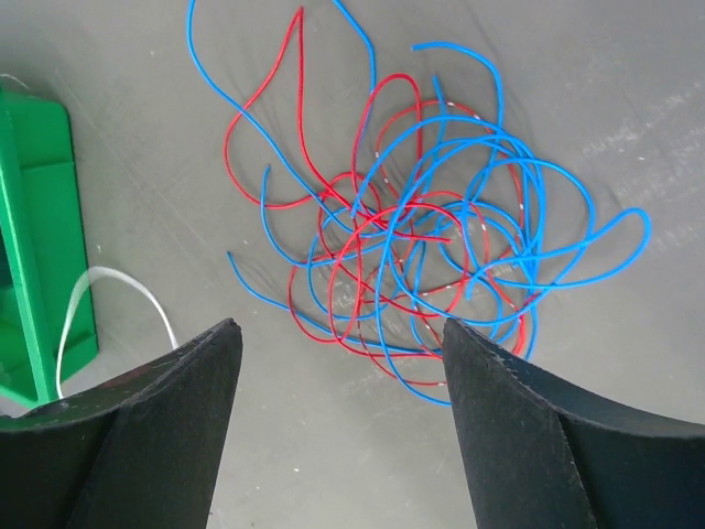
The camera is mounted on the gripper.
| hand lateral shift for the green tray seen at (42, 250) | Left: 8.4 inches. |
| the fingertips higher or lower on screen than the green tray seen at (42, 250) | Lower. |
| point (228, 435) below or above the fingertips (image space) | Below. |
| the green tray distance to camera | 11.8 inches. |
